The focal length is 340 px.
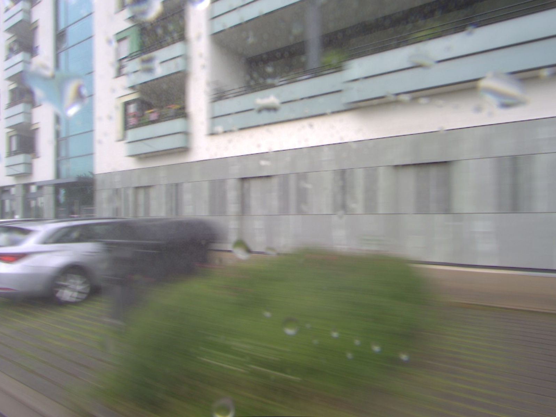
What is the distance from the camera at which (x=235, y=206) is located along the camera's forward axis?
1196cm

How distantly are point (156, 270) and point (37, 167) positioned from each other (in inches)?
801

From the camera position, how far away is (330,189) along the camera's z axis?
33.2 ft

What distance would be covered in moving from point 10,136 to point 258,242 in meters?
19.8

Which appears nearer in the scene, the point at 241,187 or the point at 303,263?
the point at 303,263

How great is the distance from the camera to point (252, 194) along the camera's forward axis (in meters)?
11.8

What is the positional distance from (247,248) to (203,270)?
7.60 m

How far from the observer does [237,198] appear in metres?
12.0

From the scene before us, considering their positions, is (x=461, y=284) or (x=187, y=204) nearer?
(x=461, y=284)

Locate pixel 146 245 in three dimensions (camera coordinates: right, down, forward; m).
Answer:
(-1.47, 0.40, 3.78)

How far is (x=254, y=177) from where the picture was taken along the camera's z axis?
11.5m

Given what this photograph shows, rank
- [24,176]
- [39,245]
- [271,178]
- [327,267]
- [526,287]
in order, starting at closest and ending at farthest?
[327,267] → [39,245] → [526,287] → [271,178] → [24,176]

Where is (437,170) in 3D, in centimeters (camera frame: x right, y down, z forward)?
(407, -93, 878)

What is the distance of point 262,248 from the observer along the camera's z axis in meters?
11.5

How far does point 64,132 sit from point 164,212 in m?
9.57

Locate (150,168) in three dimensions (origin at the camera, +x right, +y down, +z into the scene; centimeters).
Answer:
(-539, -163, 1436)

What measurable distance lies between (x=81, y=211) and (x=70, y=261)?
525 inches

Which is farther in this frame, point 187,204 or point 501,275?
point 187,204

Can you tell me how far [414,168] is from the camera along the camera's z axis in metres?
9.06

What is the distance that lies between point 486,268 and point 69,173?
1920cm

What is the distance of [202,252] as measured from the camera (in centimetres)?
438

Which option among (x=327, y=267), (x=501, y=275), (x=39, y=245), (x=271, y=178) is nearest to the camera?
(x=327, y=267)

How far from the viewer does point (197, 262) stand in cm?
433
